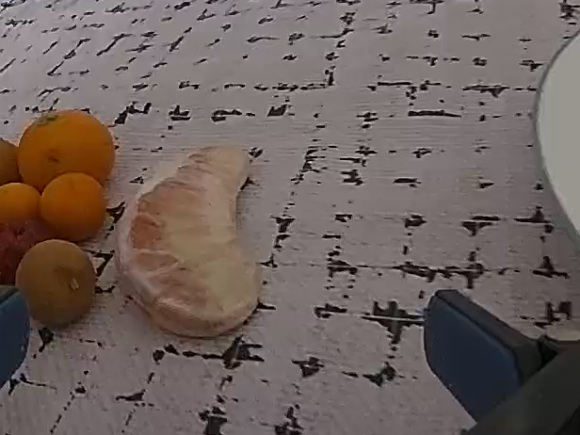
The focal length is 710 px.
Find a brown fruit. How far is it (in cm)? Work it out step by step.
Position in the image: (55, 278)
Edge pixels: (38, 244), (76, 320)
Apparent size = sqrt((76 - 38)^2 + (320 - 244)^2) = 85 px
Physical size: about 2.7 cm
Distance = focal length * physical size / apparent size = 710 * 2.7 / 85 = 22.6 cm
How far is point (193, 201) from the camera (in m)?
0.238
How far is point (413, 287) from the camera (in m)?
0.202
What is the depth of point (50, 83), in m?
0.362
